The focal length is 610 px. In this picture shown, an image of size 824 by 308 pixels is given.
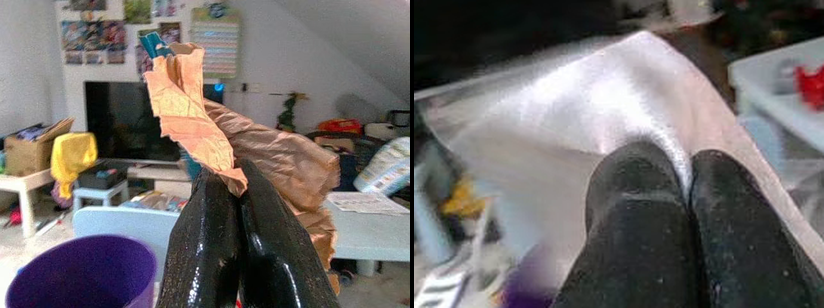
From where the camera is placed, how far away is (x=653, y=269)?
0.06 meters

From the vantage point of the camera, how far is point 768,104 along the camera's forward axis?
1206mm

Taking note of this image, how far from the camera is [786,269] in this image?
0.06 metres

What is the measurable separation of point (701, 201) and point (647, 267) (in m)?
0.02

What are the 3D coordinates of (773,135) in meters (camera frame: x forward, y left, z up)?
(0.735, -0.189, 0.023)

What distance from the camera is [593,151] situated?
0.11 meters

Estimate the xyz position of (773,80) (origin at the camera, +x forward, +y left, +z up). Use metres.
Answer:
(1.219, -0.315, 0.150)

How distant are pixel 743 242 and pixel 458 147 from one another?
0.08 m

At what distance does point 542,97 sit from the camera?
0.377 ft

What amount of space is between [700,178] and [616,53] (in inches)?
1.38

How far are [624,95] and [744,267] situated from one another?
4.5cm

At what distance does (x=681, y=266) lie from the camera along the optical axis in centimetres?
6.5

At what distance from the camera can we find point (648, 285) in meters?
0.06

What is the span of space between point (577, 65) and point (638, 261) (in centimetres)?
5.6

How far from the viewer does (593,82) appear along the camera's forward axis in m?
0.11

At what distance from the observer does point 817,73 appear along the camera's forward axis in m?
1.07

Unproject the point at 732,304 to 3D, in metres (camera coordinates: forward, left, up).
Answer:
(0.061, -0.012, -0.015)
